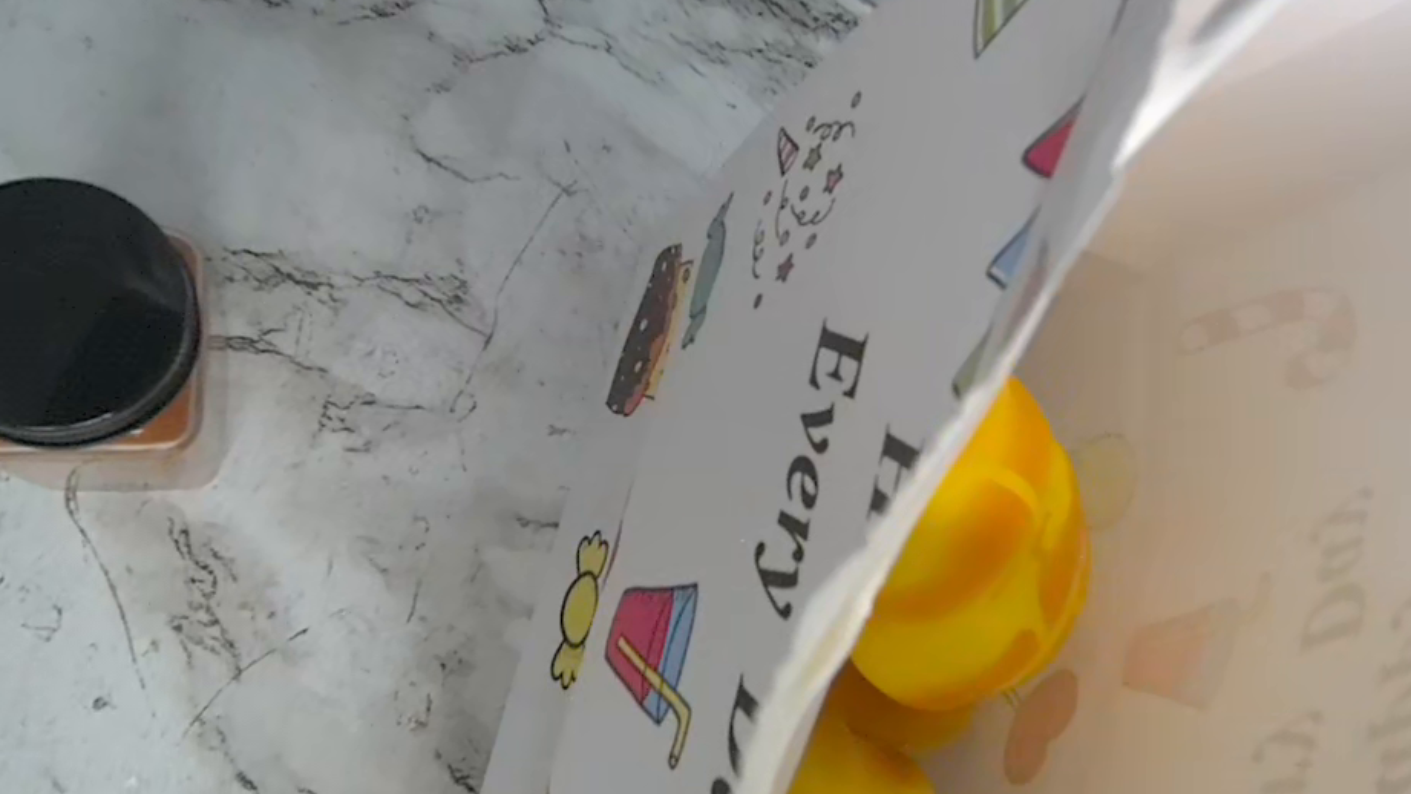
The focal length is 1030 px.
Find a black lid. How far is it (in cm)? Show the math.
Location: (54, 322)
Edges: (52, 178), (52, 445)
Span in the image = 445 − 178 = 267 px
True span ≈ 4.3 cm
Depth = focal length × true span ÷ span in the image = 1030 × 4.3 ÷ 267 = 16.6 cm
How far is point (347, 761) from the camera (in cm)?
27.4
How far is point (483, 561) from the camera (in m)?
0.30
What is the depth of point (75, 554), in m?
0.26
